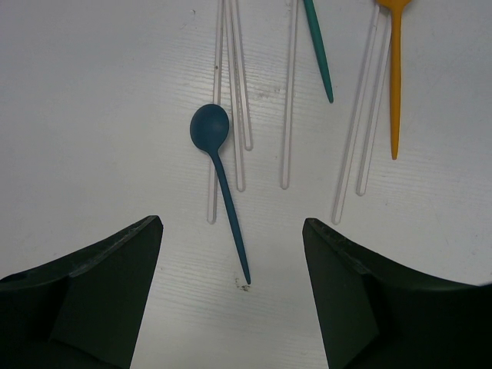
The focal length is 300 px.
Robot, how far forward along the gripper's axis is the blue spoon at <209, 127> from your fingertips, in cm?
The blue spoon at <209, 127>: 13.2 centimeters.
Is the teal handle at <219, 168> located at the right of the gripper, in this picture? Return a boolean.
false
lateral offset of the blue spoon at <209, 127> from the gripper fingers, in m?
Probably 0.025 meters left.
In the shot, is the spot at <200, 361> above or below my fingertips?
In the shot, the spot at <200, 361> is below the fingertips.
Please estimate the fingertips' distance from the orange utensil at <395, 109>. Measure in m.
I estimate 0.210 meters.
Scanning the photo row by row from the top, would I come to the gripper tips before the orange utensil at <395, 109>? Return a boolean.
False.
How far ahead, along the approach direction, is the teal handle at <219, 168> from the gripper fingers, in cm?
11.1 centimeters or so.
